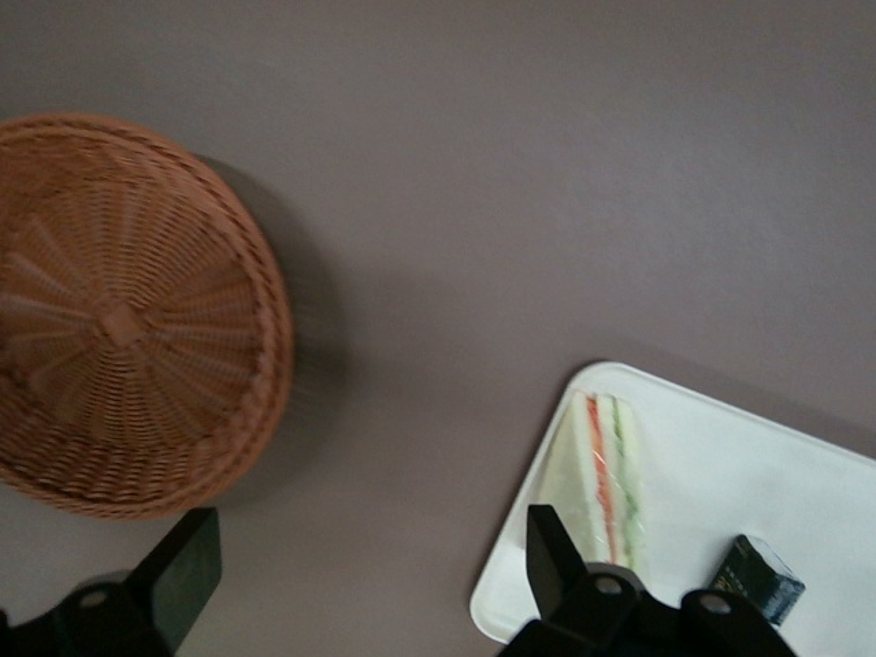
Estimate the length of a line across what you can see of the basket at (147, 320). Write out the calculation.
True size ≈ 27.9 cm
Edge pixels: (146, 130), (146, 516)
Apparent size = 516 − 130 = 386 px
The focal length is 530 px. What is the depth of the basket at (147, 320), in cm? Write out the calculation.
Distance = focal length × true size / apparent size = 530 × 27.9 / 386 = 38.3 cm
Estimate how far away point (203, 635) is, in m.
0.489
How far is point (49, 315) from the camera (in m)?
0.419
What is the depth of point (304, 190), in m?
0.397
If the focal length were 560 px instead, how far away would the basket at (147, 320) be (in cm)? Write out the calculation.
Distance = focal length × true size / apparent size = 560 × 27.9 / 386 = 40.5 cm
